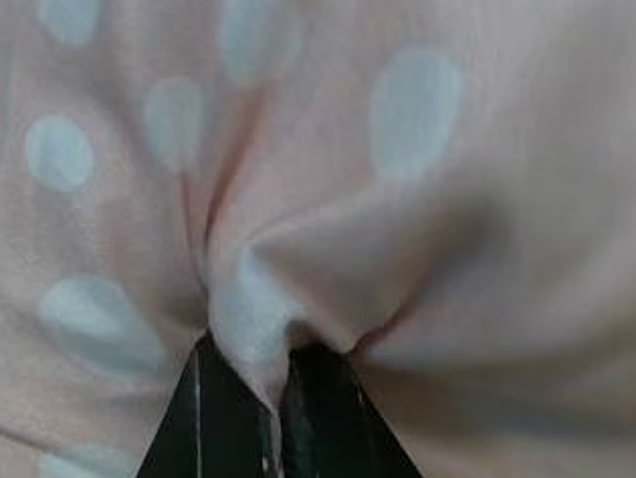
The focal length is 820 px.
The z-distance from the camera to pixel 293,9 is 9.2 cm.
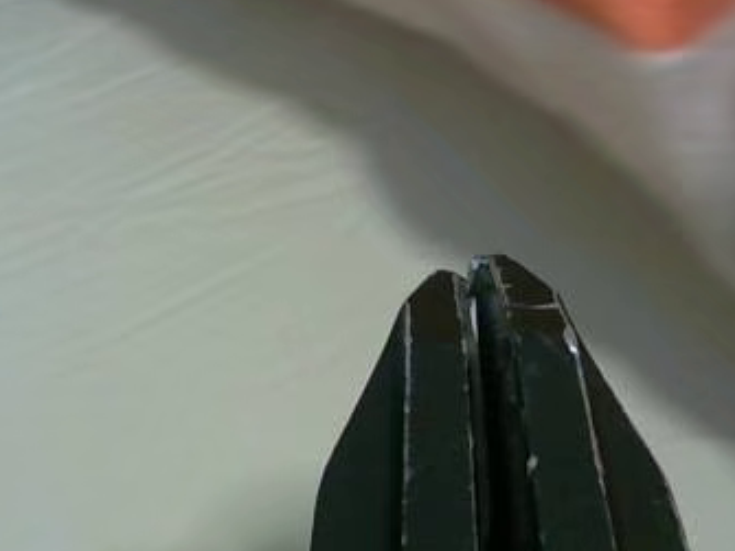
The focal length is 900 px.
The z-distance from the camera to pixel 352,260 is 23.4 cm.
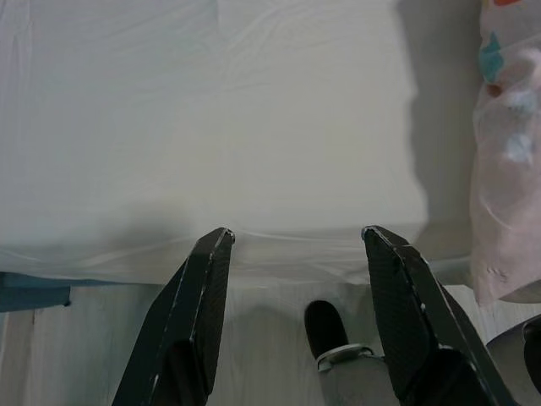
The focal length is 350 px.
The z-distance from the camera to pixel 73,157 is 28.9 cm.
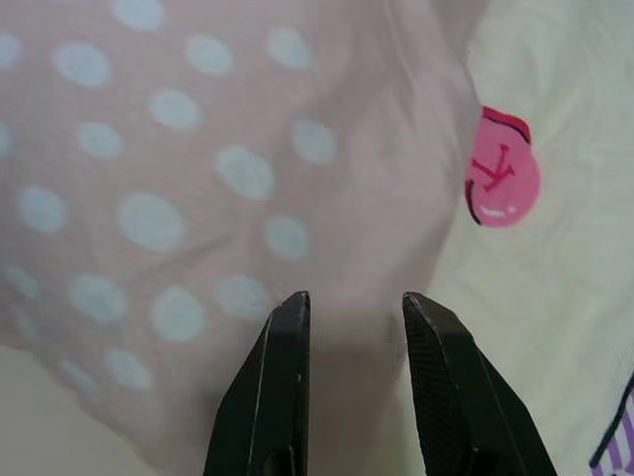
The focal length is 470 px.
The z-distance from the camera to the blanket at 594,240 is 21.4 cm.
